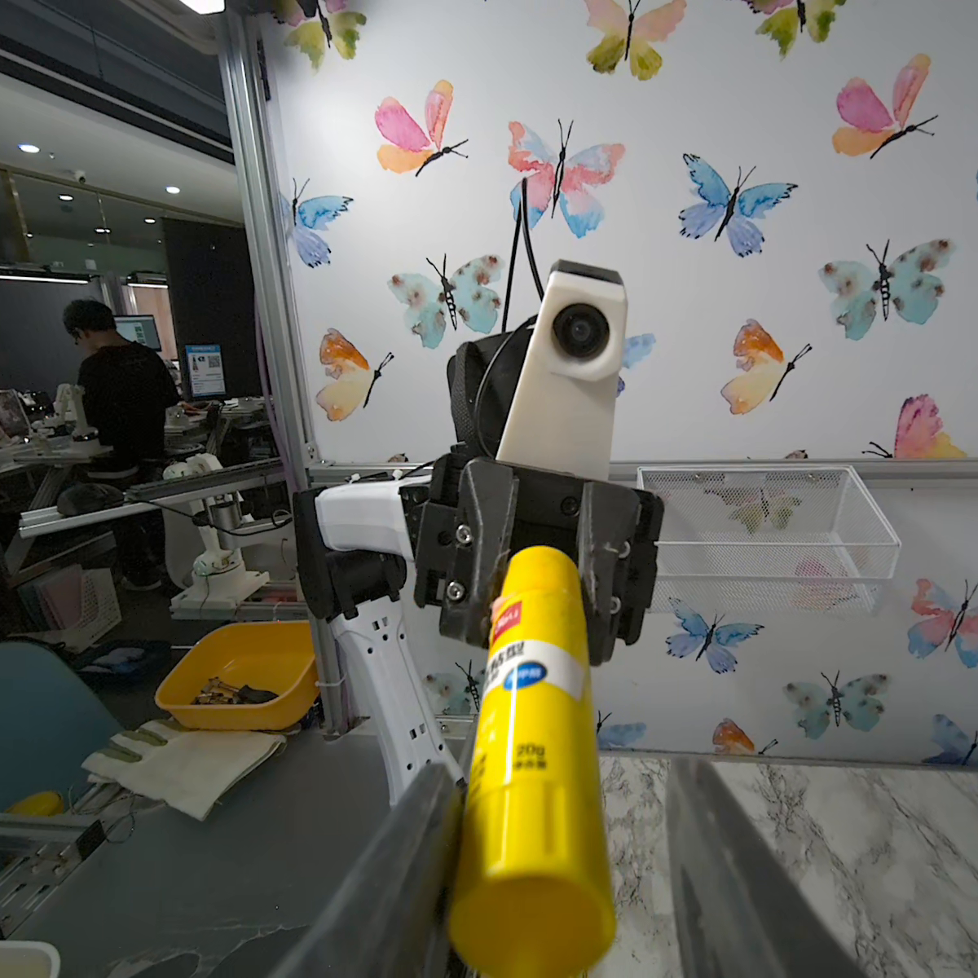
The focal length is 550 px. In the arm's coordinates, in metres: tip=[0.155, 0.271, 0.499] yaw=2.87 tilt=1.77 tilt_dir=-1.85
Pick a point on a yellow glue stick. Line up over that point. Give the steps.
Yellow glue stick: at (533, 922)
Spot straight below the gripper: (554, 797)
Offset right in the image: about -0.004 m
Offset up in the image: about -0.021 m
Image right, in the arm's axes = (cos(yaw), sin(yaw)) = (cos(2.87), sin(2.87)) = (-0.963, 0.268)
Image up, in the arm's axes = (-sin(yaw), cos(yaw)) = (-0.268, -0.963)
Move = offset right * image right + offset up * image up = -0.004 * (-0.963, 0.268) + (-0.021) * (-0.268, -0.963) = (0.009, 0.019) m
Target = tip + move = (0.155, 0.271) + (0.009, 0.019) = (0.164, 0.290) m
Length of the move = sqrt(0.009^2 + 0.019^2) = 0.021 m
Already lined up (within 0.02 m)? 0.021 >= 0.02, so no
